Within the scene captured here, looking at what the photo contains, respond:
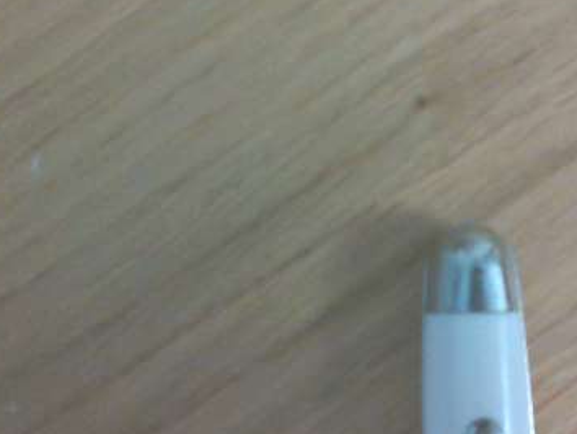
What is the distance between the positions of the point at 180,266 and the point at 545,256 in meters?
0.06

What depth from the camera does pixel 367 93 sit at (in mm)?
151

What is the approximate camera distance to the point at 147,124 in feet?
0.49

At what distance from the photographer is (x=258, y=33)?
0.494 feet

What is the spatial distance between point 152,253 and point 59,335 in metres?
0.02

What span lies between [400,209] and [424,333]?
1.9 centimetres

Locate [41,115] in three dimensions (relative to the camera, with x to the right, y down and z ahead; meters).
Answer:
(-0.038, -0.016, 0.150)

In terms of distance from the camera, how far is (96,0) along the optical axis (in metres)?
0.15

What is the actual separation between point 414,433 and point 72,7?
0.08m

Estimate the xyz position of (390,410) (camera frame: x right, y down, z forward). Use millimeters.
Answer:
(15, 29, 150)

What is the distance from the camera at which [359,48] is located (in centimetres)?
15.1

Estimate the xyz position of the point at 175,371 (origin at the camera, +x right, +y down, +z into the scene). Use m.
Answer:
(-0.017, 0.023, 0.150)

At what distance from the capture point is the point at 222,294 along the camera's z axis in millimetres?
150

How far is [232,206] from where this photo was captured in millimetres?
150

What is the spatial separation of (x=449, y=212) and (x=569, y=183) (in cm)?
1.9

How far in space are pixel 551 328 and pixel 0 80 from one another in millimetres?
92

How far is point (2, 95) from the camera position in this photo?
15.0cm

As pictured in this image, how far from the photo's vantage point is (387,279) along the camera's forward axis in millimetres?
150
